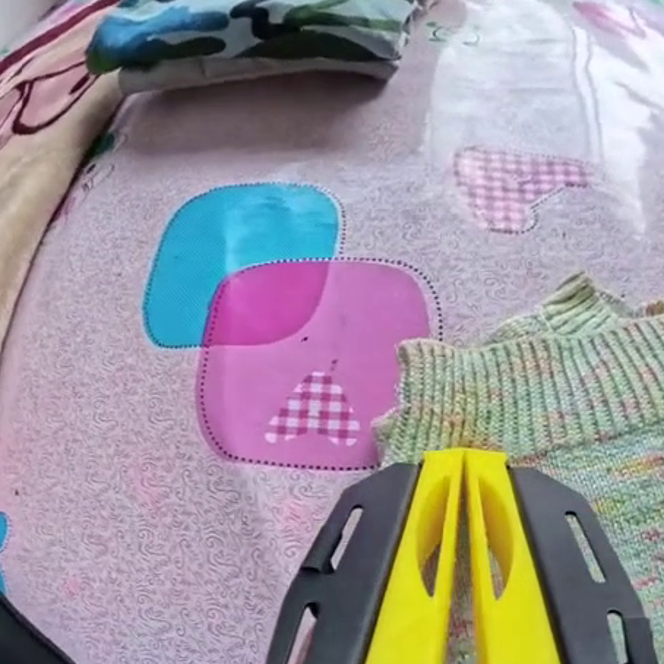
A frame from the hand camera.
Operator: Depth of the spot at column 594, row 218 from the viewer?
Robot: Depth: 27.4 centimetres.
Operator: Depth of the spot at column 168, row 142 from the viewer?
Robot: Depth: 41.4 centimetres.
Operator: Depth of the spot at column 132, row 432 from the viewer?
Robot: Depth: 28.0 centimetres.
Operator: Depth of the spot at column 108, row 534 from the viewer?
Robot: Depth: 25.4 centimetres.
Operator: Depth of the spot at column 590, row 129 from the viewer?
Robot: Depth: 32.1 centimetres.
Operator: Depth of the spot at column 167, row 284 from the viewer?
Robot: Depth: 32.3 centimetres.
